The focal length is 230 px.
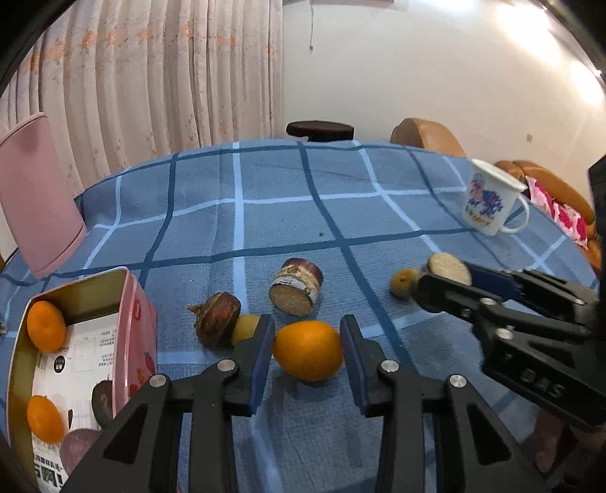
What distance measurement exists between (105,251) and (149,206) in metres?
0.098

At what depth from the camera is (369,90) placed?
1.863m

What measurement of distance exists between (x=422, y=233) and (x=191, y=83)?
56.15 inches

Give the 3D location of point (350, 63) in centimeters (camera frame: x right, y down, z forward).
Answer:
(46.4, -201.2, 170.1)

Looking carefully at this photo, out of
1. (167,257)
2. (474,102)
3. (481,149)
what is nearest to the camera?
(167,257)

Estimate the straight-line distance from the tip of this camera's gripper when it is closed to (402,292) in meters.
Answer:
0.094

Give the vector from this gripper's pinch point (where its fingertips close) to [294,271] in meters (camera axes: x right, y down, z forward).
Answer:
(-0.008, -0.028, 0.031)

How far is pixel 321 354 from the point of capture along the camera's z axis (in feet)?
0.379

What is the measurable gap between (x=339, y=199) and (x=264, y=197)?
0.338 feet

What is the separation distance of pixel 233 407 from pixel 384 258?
0.197 meters

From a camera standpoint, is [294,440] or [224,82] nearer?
[294,440]

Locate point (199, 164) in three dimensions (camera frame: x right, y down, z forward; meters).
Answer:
(-0.162, -0.148, 0.309)

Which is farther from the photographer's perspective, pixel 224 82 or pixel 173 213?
pixel 224 82

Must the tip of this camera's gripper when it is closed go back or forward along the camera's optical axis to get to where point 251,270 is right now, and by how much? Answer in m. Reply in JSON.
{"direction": "forward", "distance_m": 0.072}

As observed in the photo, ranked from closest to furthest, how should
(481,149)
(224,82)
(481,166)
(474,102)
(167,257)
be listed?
(167,257), (481,166), (224,82), (474,102), (481,149)

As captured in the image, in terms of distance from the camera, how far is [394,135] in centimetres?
168.7

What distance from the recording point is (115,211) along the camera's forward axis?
0.906 ft

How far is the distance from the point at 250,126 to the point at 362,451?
217.3 cm

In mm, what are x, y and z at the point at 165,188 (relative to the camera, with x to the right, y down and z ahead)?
(-210, -109, 292)

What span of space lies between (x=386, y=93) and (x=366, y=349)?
261.9cm

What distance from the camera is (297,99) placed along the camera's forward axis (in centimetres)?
205.3

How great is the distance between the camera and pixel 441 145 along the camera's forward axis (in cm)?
105.7

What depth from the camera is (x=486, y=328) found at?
7.5 centimetres

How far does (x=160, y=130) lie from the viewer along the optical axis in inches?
35.85

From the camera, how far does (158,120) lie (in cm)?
87.1

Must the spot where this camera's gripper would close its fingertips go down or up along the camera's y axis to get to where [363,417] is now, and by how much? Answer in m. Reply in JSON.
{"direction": "down", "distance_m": 0.059}

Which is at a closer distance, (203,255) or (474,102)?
(203,255)
